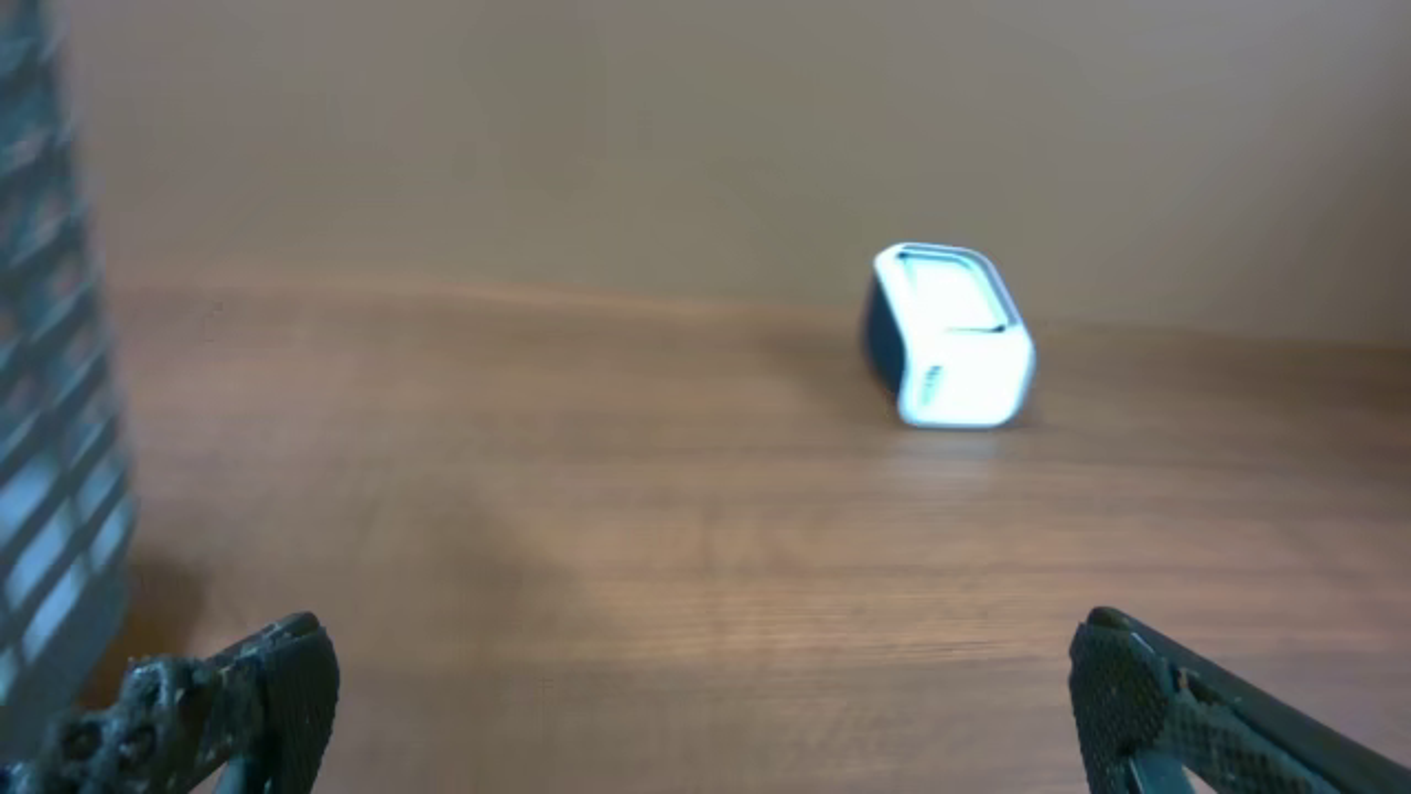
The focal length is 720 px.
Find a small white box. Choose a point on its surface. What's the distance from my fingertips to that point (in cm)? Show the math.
Where the fingertips would meet: pixel (701, 652), depth ≈ 9.5 cm
Small white box: pixel (949, 342), depth ≈ 47.4 cm
Forward = object depth − fingertip depth = 47.4 − 9.5 = 37.9 cm
Right of the fingertips ≈ 16.0 cm
Down from the fingertips ≈ -7.1 cm
Straight-line distance = √(forward² + right² + down²) = √(37.9² + 16.0² + (-7.1)²) = 41.7 cm
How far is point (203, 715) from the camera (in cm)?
7.0
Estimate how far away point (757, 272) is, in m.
0.625
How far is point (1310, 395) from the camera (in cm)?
63.8
